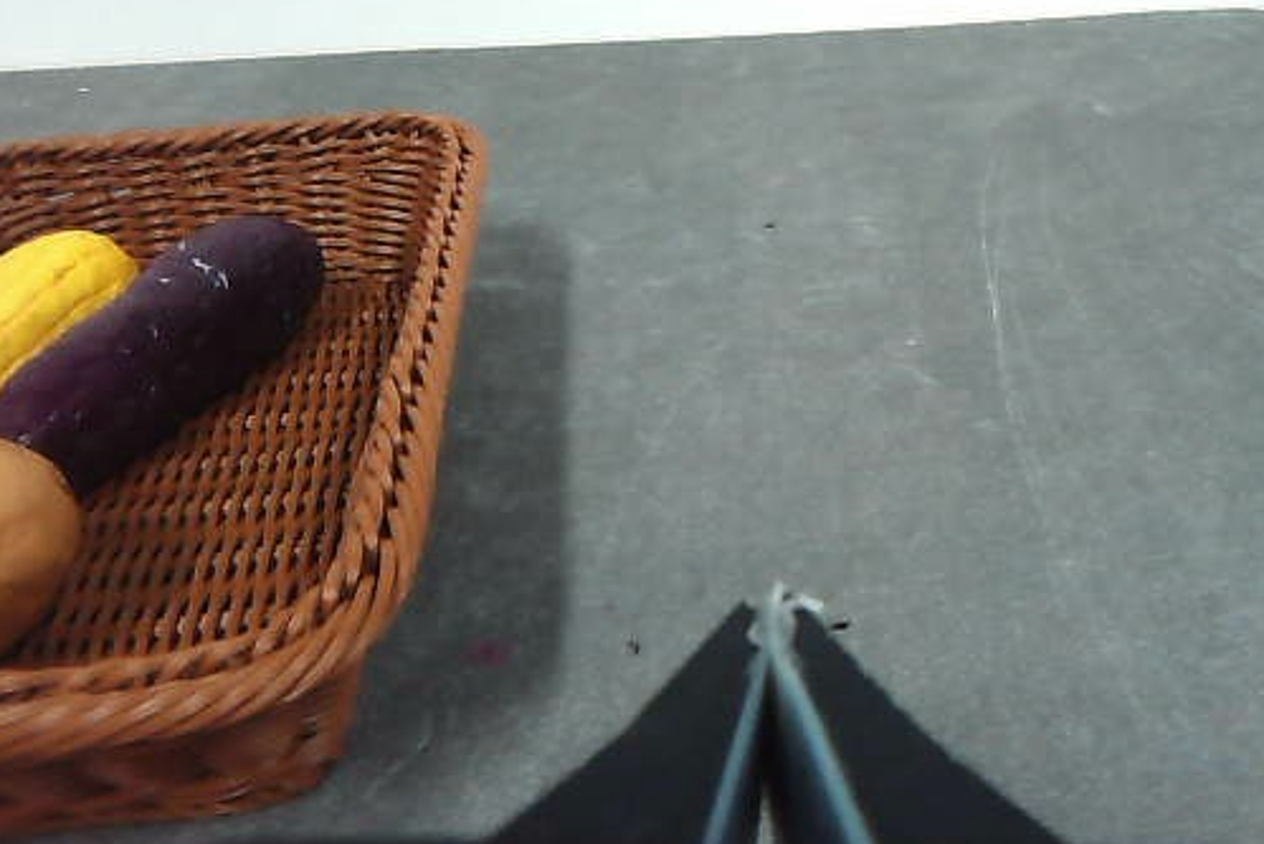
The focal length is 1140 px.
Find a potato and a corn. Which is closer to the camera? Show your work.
Potato: pixel (16, 518), depth ≈ 24.2 cm
Corn: pixel (49, 282), depth ≈ 34.3 cm
Depths: 24.2 < 34.3
Closer: potato
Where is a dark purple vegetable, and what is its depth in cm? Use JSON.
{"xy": [224, 297], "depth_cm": 34.1}
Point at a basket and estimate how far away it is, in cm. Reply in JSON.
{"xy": [186, 688], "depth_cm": 19.1}
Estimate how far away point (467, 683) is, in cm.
27.8
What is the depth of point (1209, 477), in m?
0.341
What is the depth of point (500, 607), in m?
0.299
